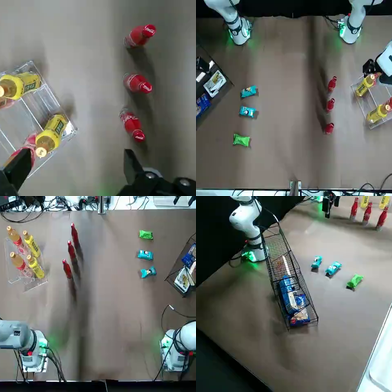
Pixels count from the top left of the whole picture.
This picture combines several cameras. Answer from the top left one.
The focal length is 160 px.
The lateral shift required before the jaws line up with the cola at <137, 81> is 14.1 centimetres to the right.
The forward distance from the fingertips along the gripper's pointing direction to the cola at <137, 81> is 28.7 centimetres.
